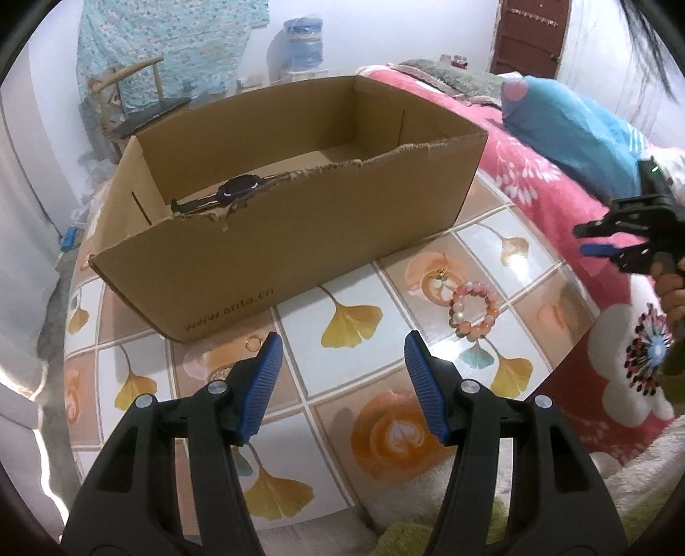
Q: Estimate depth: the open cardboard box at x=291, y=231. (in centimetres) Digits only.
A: 15.3
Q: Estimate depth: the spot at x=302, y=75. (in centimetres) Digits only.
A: 131.8
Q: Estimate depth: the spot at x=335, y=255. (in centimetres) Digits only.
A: 19.8
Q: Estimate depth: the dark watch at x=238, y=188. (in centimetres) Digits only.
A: 27.4
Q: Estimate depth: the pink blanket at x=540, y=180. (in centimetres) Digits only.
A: 30.2
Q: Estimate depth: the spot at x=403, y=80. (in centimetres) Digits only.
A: 52.5
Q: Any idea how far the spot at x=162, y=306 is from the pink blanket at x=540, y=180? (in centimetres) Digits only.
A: 47.5
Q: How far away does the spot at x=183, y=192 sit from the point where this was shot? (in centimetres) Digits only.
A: 28.8
